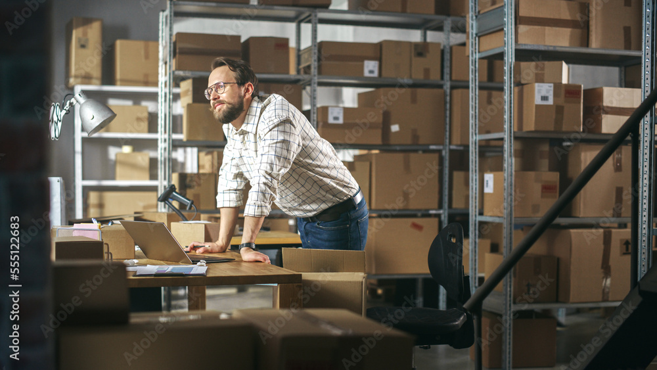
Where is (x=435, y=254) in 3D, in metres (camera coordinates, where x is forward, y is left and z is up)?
(2.46, -0.43, -0.28)

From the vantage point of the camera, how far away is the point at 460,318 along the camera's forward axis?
2.22m

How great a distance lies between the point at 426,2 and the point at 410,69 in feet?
1.61

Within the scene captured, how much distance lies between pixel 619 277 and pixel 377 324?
2820 millimetres

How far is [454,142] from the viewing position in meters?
4.38

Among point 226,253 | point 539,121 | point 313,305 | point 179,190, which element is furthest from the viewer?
point 179,190

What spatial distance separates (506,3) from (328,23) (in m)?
1.73

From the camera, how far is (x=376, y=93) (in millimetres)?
4320

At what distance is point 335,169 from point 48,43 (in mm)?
1850

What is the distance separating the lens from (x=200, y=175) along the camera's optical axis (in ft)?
13.4

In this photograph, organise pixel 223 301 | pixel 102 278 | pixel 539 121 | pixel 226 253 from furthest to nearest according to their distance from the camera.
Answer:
pixel 223 301, pixel 539 121, pixel 226 253, pixel 102 278

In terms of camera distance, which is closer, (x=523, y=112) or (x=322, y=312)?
(x=322, y=312)

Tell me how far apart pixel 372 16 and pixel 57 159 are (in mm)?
3190

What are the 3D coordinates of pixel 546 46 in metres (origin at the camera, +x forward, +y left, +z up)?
(3.26, -1.17, 0.74)

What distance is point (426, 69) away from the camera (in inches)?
172

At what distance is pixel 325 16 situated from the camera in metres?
4.39

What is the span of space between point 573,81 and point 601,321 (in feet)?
7.41

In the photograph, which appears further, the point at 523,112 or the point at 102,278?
the point at 523,112

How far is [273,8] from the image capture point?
415 centimetres

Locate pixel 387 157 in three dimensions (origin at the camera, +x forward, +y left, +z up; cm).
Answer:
(423, -41, 19)

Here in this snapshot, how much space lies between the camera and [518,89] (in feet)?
10.7

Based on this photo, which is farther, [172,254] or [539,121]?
[539,121]

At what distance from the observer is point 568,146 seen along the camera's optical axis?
3572 mm
